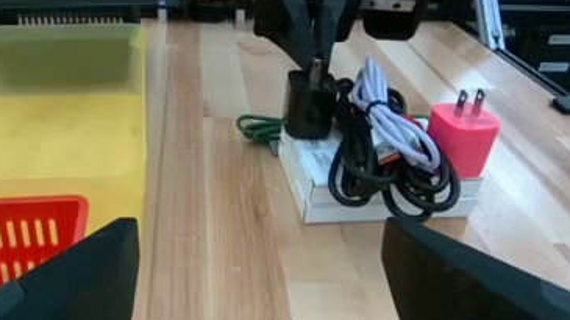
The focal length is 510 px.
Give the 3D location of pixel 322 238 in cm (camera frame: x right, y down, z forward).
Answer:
(2.3, 5.0, 33.4)

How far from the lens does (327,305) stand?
11.21 inches

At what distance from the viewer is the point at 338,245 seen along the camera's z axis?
1.076ft

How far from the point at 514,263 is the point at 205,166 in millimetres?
219

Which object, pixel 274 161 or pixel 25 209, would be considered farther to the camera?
pixel 274 161

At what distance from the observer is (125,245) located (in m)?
0.091

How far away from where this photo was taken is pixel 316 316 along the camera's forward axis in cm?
27.7

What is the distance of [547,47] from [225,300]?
2.402 feet

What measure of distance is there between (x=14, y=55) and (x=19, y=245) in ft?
0.894

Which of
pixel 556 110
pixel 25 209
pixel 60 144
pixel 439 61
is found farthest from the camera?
pixel 439 61

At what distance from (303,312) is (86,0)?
23.56 inches

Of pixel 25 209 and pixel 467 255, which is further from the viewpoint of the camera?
pixel 25 209

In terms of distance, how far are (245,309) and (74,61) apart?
311 mm

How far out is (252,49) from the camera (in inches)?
24.55

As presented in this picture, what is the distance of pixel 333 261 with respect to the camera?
31.6 centimetres

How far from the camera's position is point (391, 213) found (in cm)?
32.2

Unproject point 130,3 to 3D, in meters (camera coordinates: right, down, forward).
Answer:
(-0.221, -0.223, 0.696)

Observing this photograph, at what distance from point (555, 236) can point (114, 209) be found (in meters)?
0.286

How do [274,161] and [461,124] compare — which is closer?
[461,124]

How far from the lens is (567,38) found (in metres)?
0.817

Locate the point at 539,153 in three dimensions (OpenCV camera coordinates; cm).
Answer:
(21.2, -0.5, 45.5)

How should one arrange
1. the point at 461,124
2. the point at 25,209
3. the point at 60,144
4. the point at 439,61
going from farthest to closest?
the point at 439,61 → the point at 60,144 → the point at 461,124 → the point at 25,209

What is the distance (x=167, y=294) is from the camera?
27.8 cm
